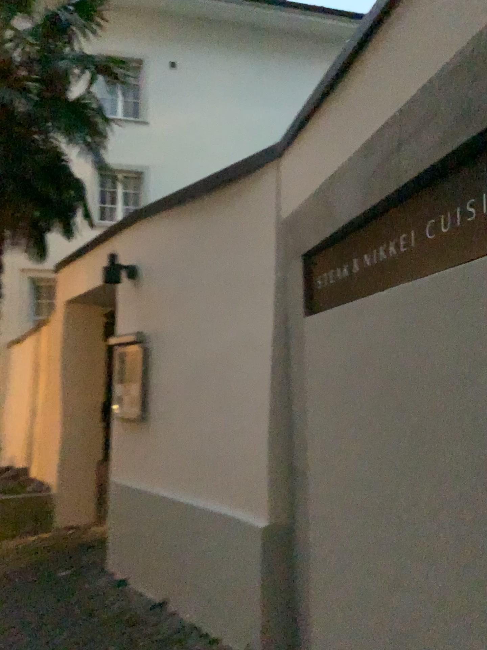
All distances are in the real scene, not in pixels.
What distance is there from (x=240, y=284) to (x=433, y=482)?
1.74 m

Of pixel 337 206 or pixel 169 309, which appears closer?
pixel 337 206

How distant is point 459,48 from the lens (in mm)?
1341

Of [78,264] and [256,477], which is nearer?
[256,477]

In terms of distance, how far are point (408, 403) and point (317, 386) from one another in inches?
28.3

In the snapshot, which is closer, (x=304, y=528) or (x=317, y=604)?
(x=317, y=604)

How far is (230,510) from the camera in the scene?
278cm

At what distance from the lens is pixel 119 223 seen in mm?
4086

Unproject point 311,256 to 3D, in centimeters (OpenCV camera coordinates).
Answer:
(31, -27, 241)

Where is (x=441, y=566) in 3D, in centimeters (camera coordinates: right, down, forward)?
(51, 63, 138)

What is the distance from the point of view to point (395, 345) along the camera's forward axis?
163 cm

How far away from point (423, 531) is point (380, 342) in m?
0.56

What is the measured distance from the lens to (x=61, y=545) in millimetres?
4410

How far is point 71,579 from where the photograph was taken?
367 cm

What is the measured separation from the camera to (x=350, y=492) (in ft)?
6.32

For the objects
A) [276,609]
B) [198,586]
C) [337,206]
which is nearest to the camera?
[337,206]

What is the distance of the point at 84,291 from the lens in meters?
4.89

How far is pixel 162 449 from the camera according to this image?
3367mm

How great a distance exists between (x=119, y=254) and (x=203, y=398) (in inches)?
61.9

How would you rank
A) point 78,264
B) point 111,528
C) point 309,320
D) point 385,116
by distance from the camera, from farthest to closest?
point 78,264
point 111,528
point 309,320
point 385,116

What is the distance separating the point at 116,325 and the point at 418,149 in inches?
111

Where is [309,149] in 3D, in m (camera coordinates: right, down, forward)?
(0.30, -0.74, 2.40)

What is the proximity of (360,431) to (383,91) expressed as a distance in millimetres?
1115
